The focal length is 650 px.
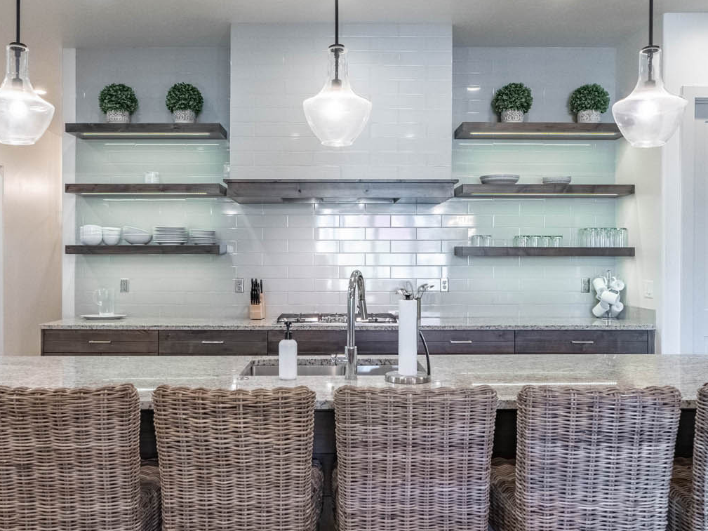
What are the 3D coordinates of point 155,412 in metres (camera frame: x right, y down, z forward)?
(-0.53, 0.39, 1.73)

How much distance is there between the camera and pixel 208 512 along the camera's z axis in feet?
5.80

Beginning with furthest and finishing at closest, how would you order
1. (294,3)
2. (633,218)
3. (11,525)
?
(633,218), (294,3), (11,525)

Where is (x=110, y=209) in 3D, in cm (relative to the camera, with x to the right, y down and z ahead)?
(-179, -41, 473)

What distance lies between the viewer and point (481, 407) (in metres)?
1.71

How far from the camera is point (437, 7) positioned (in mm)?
3892

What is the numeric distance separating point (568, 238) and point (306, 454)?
3505 mm

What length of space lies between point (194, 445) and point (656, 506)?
1.27m

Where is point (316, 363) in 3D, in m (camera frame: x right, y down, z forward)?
(-0.17, 0.43, 2.84)

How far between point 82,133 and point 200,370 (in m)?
2.70

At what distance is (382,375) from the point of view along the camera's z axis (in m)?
2.46

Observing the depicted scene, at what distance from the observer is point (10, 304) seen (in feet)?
21.1

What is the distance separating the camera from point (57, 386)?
7.03 feet

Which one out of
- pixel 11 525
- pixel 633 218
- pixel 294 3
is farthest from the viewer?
pixel 633 218

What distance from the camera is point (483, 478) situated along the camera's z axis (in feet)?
5.80

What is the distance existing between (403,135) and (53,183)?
547cm

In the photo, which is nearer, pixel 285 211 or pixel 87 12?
pixel 87 12

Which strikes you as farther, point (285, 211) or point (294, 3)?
point (285, 211)

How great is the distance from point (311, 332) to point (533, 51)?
2.56 meters

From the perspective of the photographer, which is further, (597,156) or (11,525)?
(597,156)

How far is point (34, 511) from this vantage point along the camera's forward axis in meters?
1.74

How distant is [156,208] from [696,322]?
372cm

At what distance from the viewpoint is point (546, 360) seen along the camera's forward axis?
282 centimetres
